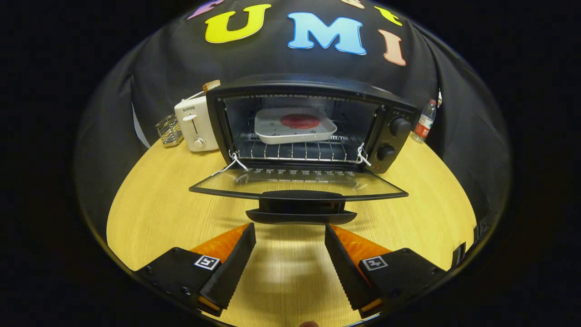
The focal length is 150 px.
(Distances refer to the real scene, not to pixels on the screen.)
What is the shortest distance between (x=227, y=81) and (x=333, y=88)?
56.9 cm

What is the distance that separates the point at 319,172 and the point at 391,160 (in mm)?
140

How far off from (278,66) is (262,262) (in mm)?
688

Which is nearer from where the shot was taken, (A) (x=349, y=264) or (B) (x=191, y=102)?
(A) (x=349, y=264)

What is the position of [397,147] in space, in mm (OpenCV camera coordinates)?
(182, -37, 210)

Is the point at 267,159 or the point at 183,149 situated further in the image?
the point at 183,149

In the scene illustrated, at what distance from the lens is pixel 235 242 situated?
0.10 metres

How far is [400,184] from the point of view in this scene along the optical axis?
24.9cm

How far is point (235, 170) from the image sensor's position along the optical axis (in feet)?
0.79

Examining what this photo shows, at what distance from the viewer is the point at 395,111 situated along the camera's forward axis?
163mm

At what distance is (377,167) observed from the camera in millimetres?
247

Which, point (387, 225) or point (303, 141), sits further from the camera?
point (303, 141)

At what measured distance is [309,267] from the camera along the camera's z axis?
0.13m

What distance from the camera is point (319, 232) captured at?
175 mm

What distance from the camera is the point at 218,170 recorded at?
0.26 m

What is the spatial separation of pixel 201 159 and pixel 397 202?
41.7 cm

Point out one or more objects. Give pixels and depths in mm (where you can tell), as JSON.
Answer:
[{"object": "white pop-up toaster", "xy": [194, 124], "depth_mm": 253}, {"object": "plastic water bottle", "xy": [424, 121]}, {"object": "black toaster oven", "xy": [313, 91], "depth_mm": 150}, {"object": "wooden table", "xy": [154, 209]}, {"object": "small wire holder", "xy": [169, 130]}, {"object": "white tray", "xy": [295, 131], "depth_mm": 277}]

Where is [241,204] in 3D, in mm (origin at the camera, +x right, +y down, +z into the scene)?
(-79, 67, 202)
